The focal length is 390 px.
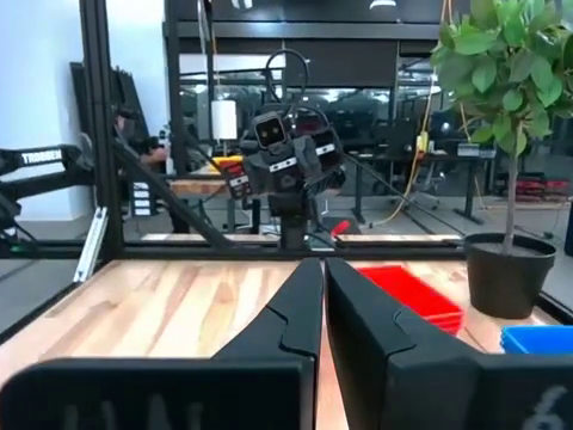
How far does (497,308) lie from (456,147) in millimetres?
4280

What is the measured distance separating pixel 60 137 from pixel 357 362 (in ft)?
13.83

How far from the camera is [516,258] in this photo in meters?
0.50

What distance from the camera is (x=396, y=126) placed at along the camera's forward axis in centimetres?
423.4

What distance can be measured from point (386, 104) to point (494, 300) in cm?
397.1

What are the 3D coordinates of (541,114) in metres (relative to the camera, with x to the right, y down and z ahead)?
(0.289, -0.114, 0.433)

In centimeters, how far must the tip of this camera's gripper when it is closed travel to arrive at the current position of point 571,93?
46.0

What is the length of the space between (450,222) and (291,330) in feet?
14.42

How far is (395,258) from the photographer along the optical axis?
2.508ft

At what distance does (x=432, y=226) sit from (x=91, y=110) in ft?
12.55

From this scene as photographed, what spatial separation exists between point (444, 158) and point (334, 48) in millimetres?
1729

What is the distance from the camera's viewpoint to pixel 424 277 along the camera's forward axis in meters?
0.68

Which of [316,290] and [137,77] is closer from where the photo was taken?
[316,290]

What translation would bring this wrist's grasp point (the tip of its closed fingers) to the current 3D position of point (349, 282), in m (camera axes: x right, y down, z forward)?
(0.001, -0.003, -0.021)

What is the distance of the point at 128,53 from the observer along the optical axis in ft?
12.32

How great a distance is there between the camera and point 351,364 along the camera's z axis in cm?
7.8

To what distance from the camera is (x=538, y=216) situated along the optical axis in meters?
4.36

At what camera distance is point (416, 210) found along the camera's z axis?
15.346 ft

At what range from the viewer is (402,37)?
4042 millimetres

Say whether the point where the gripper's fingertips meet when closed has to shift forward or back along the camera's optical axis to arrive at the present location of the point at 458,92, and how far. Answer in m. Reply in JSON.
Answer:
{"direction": "forward", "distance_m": 0.352}

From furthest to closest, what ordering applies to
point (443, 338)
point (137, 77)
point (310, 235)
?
point (137, 77)
point (310, 235)
point (443, 338)

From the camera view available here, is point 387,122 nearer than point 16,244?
No

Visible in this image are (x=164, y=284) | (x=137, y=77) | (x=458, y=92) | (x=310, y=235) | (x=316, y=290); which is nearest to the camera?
(x=316, y=290)

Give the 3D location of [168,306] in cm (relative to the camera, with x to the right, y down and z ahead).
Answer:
(-17.3, 13.5, 57.6)

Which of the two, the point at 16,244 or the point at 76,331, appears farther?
the point at 16,244

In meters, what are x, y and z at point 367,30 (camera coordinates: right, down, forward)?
(0.836, -1.912, 4.012)

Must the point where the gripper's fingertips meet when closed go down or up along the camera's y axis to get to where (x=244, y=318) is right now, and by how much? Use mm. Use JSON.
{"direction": "down", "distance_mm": 123}
